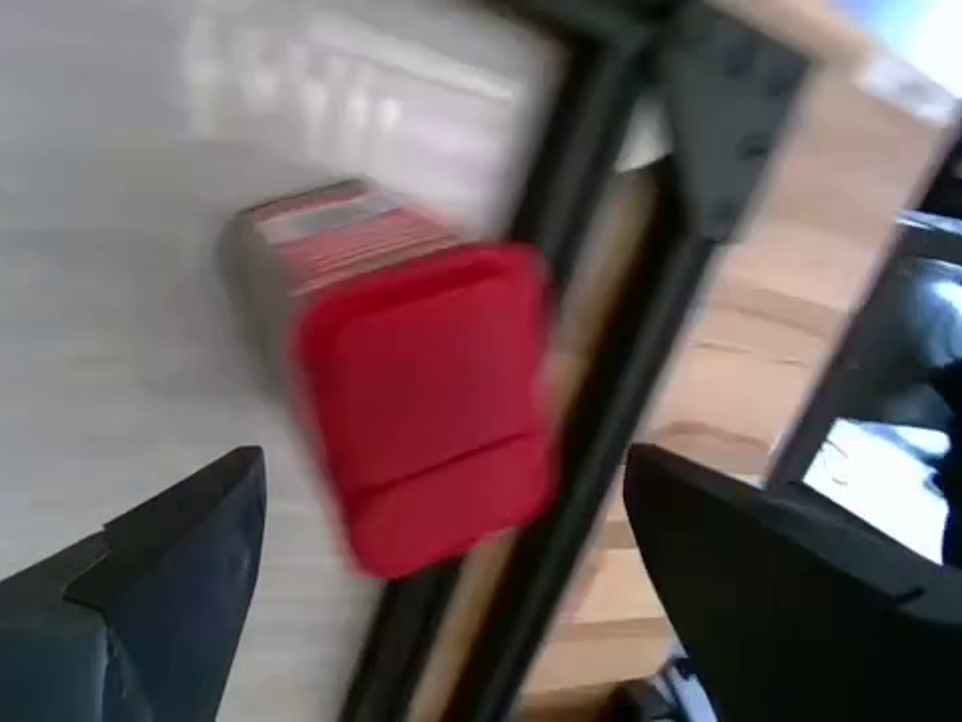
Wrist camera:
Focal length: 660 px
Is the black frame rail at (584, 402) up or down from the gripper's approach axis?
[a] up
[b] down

b

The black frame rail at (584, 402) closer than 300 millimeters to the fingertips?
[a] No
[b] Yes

b

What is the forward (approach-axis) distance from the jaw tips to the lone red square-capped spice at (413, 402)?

0.6 inches

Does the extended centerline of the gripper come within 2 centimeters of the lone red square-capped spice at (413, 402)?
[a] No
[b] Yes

b

